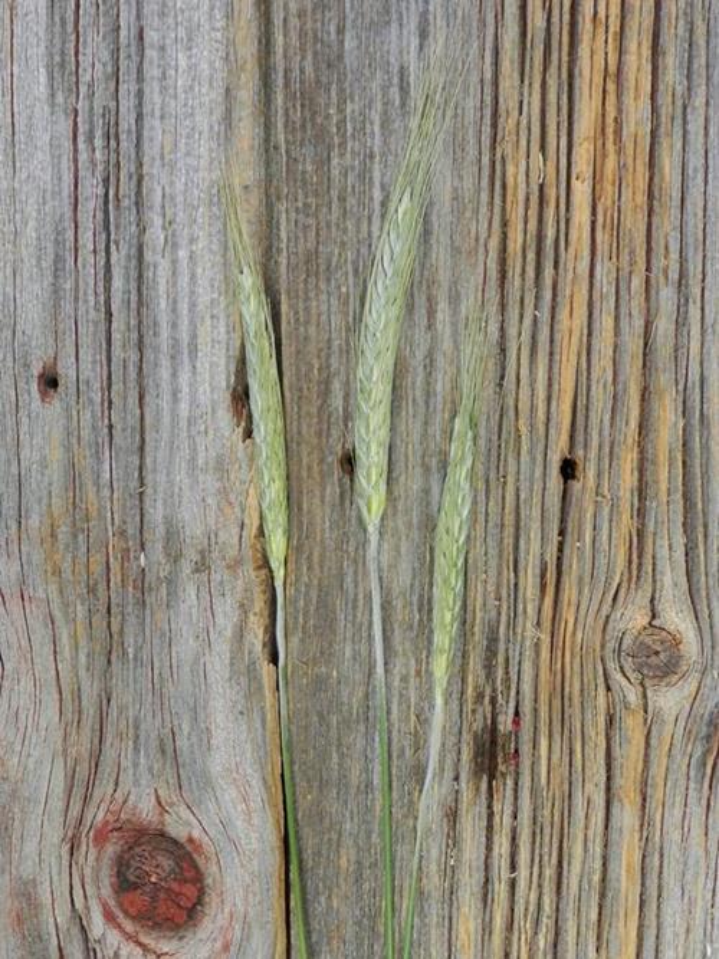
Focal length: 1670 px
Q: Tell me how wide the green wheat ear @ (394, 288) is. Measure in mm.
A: 11 millimeters.
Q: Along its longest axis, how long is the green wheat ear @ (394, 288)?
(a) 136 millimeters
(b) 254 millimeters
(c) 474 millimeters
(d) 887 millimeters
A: a
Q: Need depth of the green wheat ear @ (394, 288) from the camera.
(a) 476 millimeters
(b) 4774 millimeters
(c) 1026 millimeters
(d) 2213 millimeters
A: a
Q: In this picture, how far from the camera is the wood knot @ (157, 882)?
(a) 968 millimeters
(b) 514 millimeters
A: b
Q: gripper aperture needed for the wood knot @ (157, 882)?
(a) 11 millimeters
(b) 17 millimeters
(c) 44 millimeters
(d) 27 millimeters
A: d
